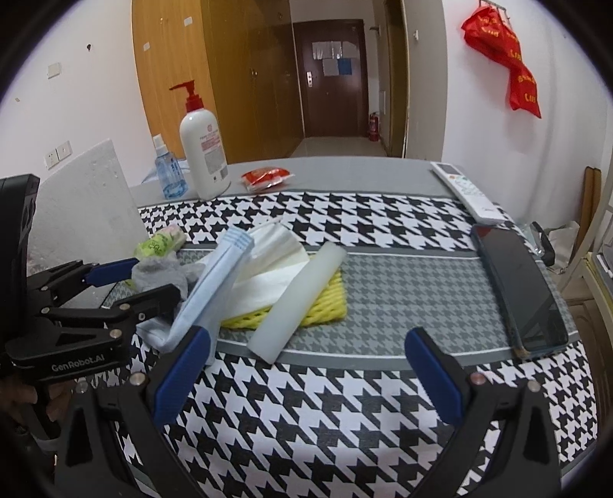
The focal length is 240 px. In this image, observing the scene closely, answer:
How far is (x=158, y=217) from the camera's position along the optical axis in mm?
337

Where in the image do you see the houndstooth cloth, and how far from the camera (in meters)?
(345,406), 0.122 meters

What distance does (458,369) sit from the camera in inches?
2.66

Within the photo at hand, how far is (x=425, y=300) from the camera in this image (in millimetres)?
173

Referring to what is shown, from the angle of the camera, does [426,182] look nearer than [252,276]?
No

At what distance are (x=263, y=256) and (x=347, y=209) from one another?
14.5cm

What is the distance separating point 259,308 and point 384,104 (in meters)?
3.214

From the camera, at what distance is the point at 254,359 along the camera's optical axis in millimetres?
152

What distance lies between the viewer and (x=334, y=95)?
2.934 meters

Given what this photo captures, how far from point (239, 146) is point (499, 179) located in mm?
1732

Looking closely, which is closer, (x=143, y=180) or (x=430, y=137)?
(x=430, y=137)

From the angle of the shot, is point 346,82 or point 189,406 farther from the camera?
point 346,82

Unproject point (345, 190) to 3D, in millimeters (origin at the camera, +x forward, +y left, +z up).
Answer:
(322, -55, 100)

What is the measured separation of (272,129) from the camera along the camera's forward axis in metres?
2.093

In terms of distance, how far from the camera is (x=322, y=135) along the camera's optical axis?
341.1cm

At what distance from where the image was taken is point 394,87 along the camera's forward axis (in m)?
1.860

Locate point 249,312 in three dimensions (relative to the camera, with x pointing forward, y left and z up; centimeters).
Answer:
(16.6, 4.2, -3.8)

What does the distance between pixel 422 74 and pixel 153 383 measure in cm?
174.8
